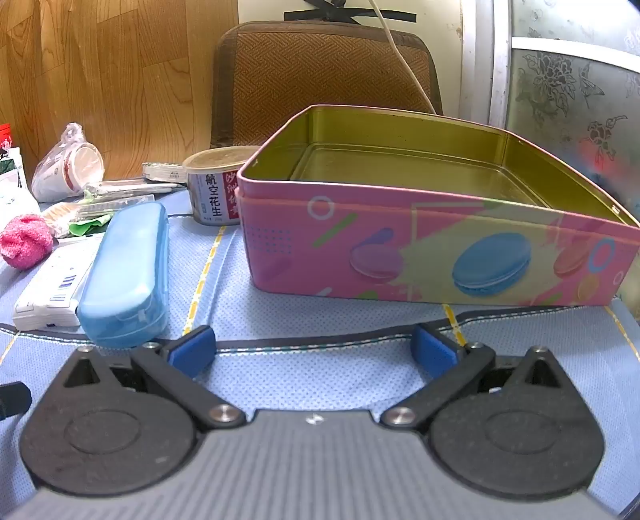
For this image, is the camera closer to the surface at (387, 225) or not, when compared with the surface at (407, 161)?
yes

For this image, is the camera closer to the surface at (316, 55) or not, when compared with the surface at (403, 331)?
no

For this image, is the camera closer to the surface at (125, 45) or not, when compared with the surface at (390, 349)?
no

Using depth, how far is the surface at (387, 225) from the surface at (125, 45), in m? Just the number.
0.537

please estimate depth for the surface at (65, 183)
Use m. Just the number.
0.353

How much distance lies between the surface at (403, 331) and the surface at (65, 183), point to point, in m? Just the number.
0.518

